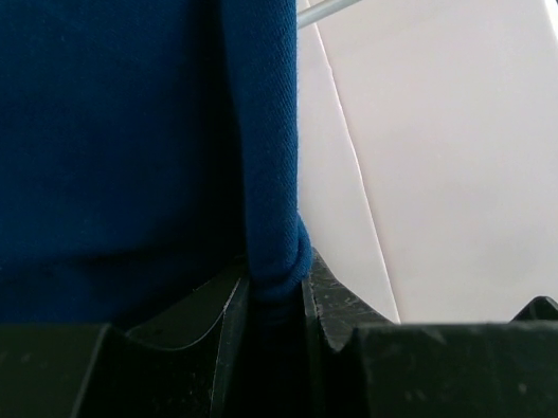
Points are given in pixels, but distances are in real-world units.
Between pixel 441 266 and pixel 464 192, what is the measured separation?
0.15m

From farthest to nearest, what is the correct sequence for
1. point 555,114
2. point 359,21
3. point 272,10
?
point 359,21 → point 555,114 → point 272,10

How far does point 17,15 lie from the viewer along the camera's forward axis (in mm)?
114

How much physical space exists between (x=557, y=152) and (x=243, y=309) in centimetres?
77.6

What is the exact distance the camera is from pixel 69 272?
14.7 cm

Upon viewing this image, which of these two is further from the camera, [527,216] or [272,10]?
[527,216]

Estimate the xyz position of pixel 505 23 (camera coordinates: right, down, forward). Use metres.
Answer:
(0.389, -0.318, 0.688)

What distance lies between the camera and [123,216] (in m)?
0.14

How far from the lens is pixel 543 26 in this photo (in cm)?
67.0

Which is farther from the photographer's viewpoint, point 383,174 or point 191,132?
point 383,174

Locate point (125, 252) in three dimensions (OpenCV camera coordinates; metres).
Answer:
(-0.053, 0.015, 0.144)

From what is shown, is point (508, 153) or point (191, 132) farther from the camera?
point (508, 153)

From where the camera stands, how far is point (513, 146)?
707mm

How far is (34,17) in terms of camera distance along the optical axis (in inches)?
4.51

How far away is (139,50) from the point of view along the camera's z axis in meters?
0.12

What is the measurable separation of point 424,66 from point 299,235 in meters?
0.73

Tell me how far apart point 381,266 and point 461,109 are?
1.071ft

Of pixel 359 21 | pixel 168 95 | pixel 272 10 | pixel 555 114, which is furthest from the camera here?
pixel 359 21

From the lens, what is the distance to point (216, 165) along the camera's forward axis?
0.455ft

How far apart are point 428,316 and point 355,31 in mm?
563

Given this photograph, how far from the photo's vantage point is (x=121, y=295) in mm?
150

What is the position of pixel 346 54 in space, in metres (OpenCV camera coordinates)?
(0.129, -0.294, 0.779)

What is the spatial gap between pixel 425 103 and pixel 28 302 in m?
0.73
